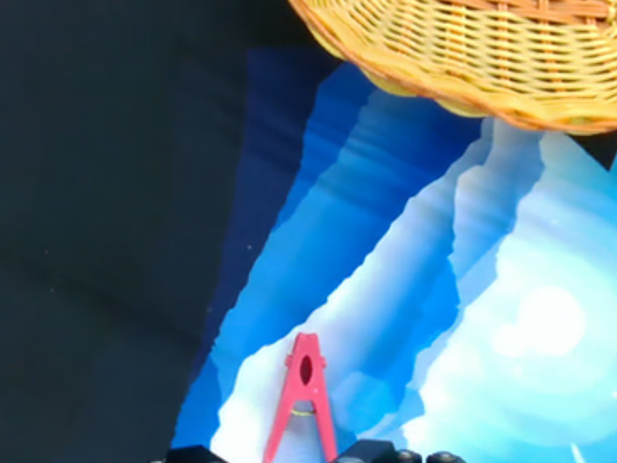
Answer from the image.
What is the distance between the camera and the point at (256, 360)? 31.9 centimeters
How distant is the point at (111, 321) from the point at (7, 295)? 4.4 centimeters
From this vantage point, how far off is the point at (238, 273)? 32.7 centimeters
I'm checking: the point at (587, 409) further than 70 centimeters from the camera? no
